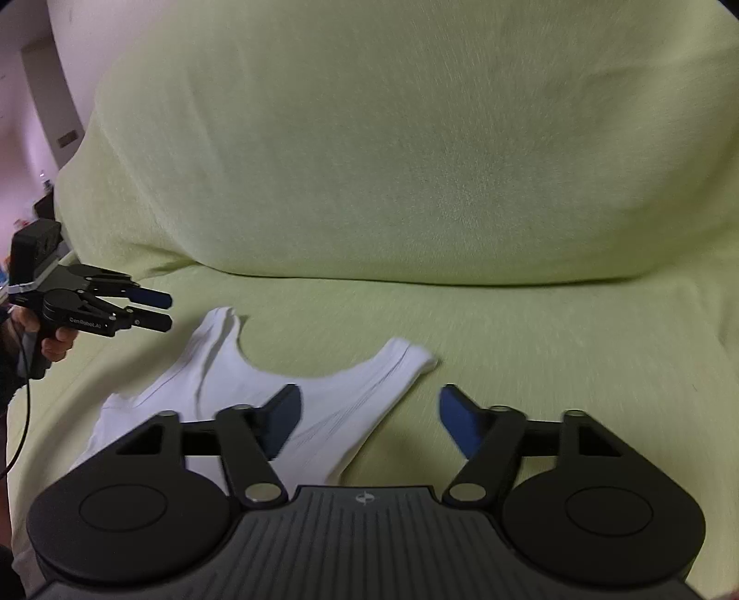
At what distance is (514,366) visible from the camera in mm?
225

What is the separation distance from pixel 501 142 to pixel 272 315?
0.931 ft

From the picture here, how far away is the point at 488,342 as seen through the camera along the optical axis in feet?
0.823

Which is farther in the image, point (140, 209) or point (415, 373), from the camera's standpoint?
point (140, 209)

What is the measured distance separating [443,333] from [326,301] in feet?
0.448

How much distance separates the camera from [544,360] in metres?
0.220

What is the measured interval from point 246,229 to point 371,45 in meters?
0.268

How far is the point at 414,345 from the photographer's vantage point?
0.252 meters

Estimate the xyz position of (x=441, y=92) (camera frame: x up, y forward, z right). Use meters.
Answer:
(0.155, 0.203, 0.055)

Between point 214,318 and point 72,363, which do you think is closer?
point 214,318

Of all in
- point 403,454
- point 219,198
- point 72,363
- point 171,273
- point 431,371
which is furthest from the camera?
point 171,273

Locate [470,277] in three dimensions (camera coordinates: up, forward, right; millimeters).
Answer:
(32, 307, 98)

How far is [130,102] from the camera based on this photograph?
320 mm

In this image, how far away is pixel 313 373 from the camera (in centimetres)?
27.9

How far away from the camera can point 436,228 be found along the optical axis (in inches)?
11.36

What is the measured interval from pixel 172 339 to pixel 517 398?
1.309 feet

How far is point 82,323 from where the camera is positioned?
0.238 m

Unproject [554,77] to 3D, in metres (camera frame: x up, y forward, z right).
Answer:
(0.153, 0.161, 0.124)

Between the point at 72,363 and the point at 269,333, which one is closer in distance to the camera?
the point at 269,333

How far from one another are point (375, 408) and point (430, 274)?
15.4 centimetres

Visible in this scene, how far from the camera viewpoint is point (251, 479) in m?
0.061

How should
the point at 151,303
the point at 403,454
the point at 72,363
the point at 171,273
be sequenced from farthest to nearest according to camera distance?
the point at 171,273 > the point at 72,363 > the point at 151,303 > the point at 403,454

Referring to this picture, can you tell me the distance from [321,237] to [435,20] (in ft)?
0.786
